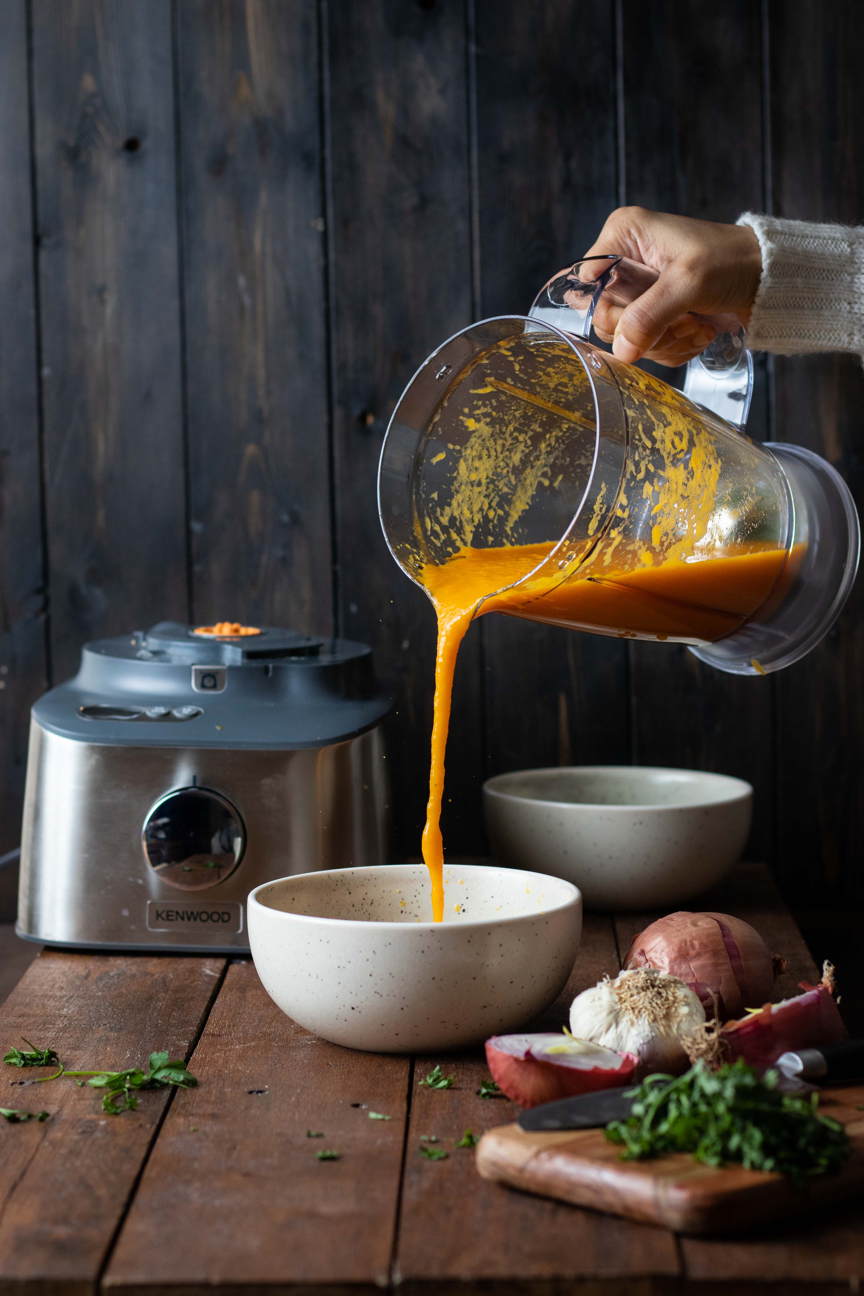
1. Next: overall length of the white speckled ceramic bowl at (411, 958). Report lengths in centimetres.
15.1 centimeters
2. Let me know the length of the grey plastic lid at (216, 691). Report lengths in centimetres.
20.8 centimeters
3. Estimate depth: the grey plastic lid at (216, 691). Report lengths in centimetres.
106.9 centimeters
